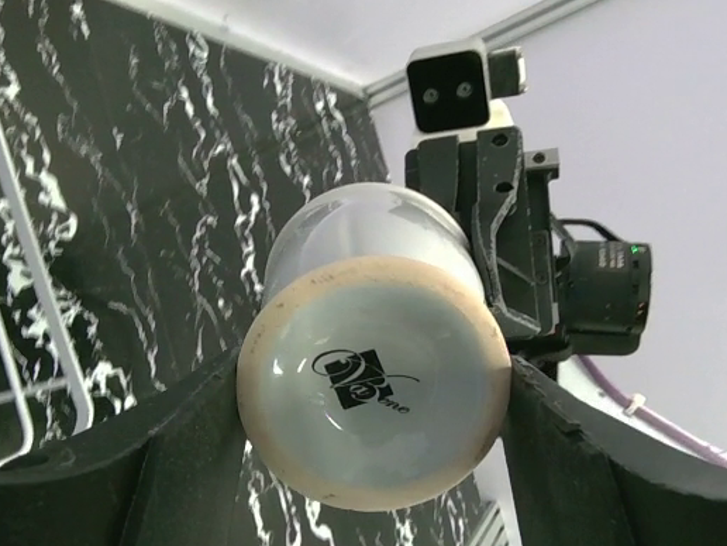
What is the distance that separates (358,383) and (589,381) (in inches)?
12.11

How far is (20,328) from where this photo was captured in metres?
0.357

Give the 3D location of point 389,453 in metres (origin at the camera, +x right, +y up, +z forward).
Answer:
(0.006, -0.044, 0.132)

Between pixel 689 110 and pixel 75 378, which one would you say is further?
pixel 689 110

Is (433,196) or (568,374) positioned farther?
(568,374)

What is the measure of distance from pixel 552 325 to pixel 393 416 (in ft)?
0.479

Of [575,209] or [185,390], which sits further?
[575,209]

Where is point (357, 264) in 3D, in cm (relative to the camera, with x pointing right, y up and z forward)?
(-0.1, 0.2, 12.3)

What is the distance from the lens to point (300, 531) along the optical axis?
51.5 centimetres

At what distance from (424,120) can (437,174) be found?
5.4 cm

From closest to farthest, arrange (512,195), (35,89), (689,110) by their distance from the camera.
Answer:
(512,195) → (35,89) → (689,110)

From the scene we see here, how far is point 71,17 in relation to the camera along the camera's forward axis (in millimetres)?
456

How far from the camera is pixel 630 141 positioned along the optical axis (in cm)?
77.9

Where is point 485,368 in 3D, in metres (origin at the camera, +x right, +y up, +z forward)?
(0.029, -0.023, 0.128)

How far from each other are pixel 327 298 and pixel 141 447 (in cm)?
5.6

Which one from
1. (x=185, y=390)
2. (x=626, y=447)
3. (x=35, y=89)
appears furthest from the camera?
(x=35, y=89)

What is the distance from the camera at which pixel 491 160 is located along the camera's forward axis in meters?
0.260

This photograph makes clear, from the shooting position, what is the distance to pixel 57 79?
42.9cm

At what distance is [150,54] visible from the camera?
0.520 meters

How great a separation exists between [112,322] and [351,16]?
1.621ft

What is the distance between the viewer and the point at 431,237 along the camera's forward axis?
0.480 ft

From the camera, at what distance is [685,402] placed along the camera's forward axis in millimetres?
773

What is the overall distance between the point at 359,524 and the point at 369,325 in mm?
538
